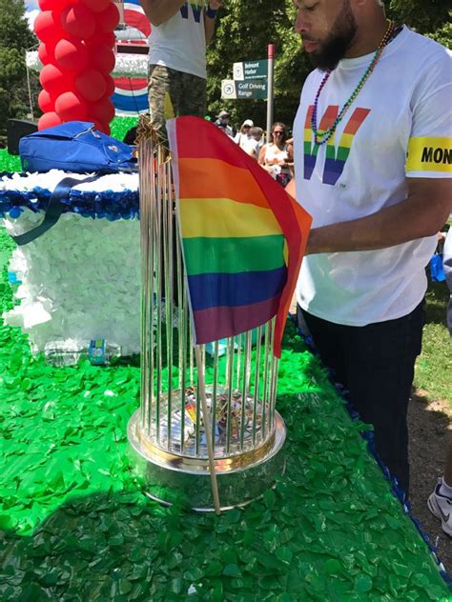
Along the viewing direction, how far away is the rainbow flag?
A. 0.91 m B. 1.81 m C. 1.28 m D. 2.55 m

C

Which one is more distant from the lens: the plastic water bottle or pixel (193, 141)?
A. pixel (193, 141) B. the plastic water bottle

B

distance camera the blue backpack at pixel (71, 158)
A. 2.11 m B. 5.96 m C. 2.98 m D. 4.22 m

A

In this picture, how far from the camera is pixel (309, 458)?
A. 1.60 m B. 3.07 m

A

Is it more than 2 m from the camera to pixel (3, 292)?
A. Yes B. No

A

